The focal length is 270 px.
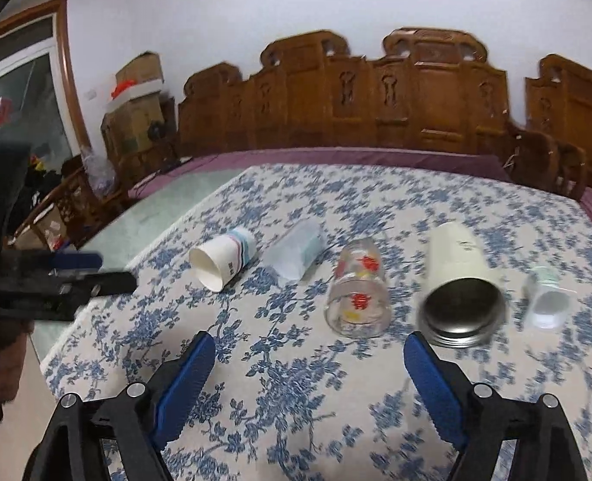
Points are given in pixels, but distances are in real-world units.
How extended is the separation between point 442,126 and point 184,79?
70.57 inches

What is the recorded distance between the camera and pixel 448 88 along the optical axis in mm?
949

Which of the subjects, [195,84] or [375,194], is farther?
[195,84]

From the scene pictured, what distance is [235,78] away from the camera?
1.449 m

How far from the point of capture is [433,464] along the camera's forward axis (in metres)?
0.133

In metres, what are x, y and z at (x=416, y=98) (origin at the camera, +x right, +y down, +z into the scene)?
(0.559, -0.696, 1.047)

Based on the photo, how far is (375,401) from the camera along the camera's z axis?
0.647ft

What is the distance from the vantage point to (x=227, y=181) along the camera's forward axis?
76.7cm

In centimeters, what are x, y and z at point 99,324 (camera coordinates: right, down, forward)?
(-32.6, 12.8, 33.4)

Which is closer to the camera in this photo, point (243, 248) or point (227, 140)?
point (243, 248)

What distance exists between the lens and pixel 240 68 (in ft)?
4.678

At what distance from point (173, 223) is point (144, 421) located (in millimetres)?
600

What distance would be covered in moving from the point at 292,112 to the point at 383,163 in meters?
0.667

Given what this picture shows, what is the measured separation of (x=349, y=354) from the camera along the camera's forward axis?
0.246 m

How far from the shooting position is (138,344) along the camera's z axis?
0.295m

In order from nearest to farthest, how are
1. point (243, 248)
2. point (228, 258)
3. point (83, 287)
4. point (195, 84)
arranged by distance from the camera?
point (83, 287) → point (228, 258) → point (243, 248) → point (195, 84)

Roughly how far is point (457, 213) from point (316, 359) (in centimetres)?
37.0

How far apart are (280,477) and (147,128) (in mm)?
2115

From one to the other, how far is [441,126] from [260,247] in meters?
1.101

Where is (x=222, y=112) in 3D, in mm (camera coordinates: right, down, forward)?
(-491, -857, 1579)

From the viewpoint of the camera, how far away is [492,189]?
48.5cm

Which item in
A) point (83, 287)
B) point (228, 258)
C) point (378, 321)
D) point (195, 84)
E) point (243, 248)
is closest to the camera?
point (83, 287)
